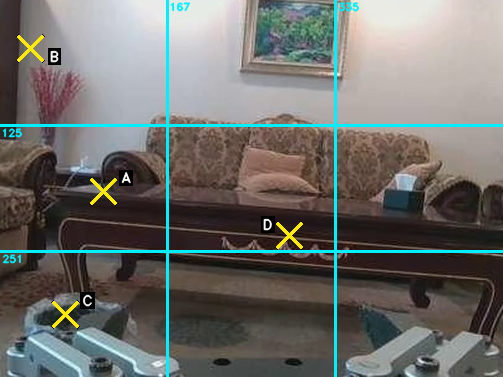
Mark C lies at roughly 1.23m from the camera.
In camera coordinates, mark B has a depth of 3.87m.
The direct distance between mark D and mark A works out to 0.72m.
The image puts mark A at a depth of 1.84m.
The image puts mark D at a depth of 1.77m.
